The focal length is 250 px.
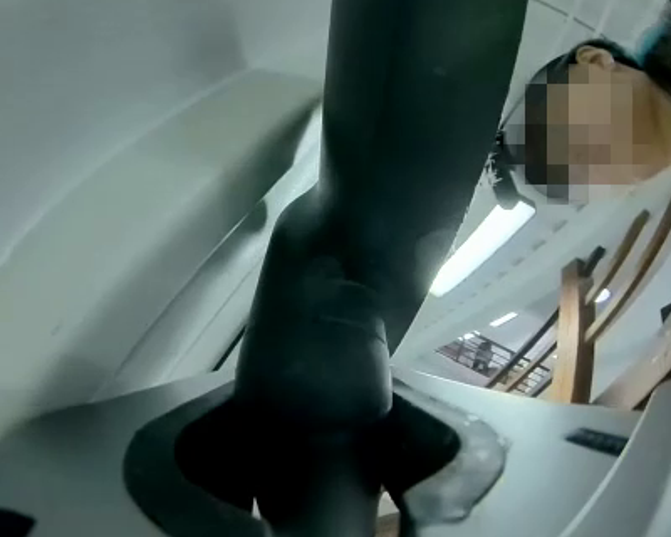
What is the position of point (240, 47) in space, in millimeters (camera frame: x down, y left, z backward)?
(-74, 31, -63)

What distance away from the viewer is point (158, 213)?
6.2 centimetres

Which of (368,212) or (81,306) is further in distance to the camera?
(368,212)

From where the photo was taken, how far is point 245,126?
8.3cm

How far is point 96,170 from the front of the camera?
0.052 meters

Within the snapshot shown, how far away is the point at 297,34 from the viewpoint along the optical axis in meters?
0.079

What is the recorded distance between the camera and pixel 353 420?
0.066 m

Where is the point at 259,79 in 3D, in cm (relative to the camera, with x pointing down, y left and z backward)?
(-7.4, 2.9, -8.0)

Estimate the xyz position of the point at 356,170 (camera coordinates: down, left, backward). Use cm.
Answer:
(-2.9, -0.7, -7.2)

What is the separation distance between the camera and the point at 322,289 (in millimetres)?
83

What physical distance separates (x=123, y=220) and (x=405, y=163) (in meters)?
0.079

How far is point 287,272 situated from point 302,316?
17 mm

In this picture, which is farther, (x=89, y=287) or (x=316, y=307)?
(x=316, y=307)

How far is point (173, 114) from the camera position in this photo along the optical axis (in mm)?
68

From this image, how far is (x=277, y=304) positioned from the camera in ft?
0.260

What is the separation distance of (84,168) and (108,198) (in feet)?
0.036

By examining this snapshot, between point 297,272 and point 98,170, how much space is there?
0.235 feet

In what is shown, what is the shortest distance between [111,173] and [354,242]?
0.080 meters

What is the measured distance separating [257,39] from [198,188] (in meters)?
0.060

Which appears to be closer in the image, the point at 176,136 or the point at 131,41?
the point at 131,41

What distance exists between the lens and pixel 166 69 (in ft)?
0.156
